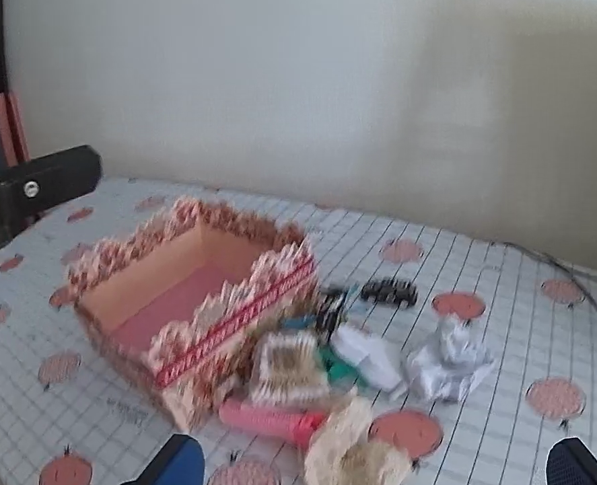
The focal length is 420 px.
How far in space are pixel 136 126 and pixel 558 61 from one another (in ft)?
3.079

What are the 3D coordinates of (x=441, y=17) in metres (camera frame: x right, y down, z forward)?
(0.207, -0.372, 0.568)

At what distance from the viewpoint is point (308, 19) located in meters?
0.677

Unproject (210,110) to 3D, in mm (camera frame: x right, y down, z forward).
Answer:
(-199, -292, 867)

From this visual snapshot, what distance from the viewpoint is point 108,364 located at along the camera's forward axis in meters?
0.470

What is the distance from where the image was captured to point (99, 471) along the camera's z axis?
34.7 centimetres

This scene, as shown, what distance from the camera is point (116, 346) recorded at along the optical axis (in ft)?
1.241

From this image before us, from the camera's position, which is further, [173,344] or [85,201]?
[85,201]

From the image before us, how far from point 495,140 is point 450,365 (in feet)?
1.352

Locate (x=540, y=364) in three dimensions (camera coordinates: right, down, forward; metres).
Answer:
(0.283, 0.137, 0.411)

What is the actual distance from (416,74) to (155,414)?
0.622 meters

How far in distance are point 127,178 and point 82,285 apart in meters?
0.690

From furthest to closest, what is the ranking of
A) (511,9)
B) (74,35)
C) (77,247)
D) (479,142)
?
(74,35)
(77,247)
(479,142)
(511,9)

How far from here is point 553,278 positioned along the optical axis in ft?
1.822

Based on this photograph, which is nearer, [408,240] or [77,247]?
[408,240]

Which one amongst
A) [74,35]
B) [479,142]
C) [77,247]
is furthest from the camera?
[74,35]

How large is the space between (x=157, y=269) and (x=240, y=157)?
1.275 feet

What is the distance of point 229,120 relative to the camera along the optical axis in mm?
855

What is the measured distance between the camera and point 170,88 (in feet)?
2.924

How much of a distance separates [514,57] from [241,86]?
0.515 meters

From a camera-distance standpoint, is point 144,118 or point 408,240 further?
point 144,118

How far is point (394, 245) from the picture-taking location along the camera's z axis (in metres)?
0.662

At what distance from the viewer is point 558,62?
0.497 meters
